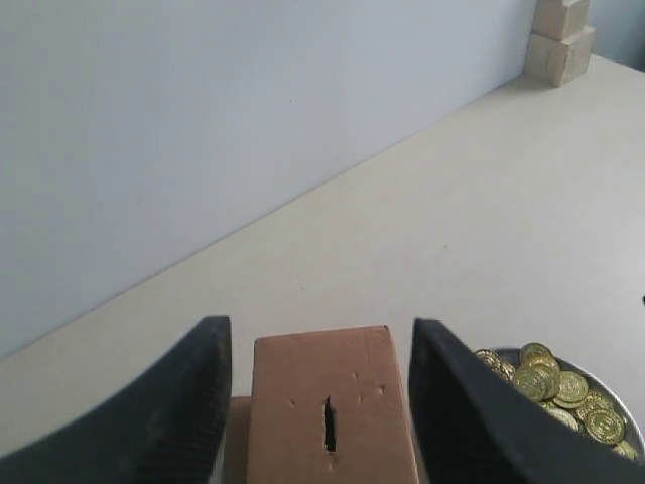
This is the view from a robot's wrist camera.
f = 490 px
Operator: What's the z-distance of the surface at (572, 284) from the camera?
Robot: From the lens, the surface at (572, 284) is about 611 millimeters away.
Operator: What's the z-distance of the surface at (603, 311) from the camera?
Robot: From the lens, the surface at (603, 311) is about 580 millimeters away.
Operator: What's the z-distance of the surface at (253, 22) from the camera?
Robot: From the lens, the surface at (253, 22) is about 562 millimeters away.
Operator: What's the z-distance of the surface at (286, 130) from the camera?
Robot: From the lens, the surface at (286, 130) is about 695 millimeters away.
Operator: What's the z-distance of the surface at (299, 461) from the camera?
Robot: From the lens, the surface at (299, 461) is about 402 millimeters away.
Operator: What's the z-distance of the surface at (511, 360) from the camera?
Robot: From the lens, the surface at (511, 360) is about 540 millimeters away.
